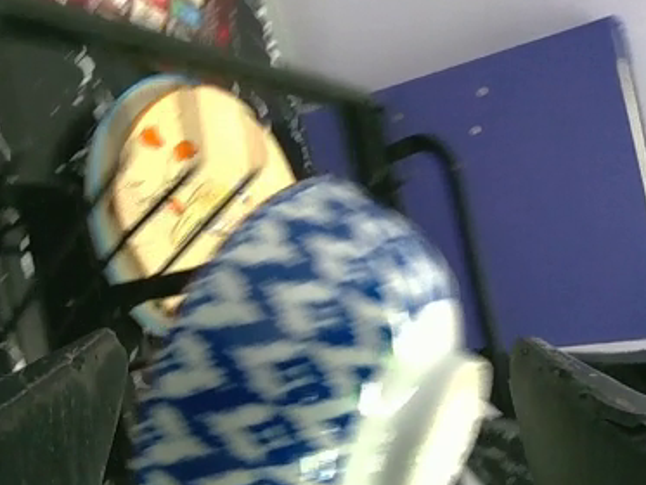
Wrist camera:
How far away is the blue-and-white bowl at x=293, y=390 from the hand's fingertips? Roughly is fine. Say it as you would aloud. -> One centimetre
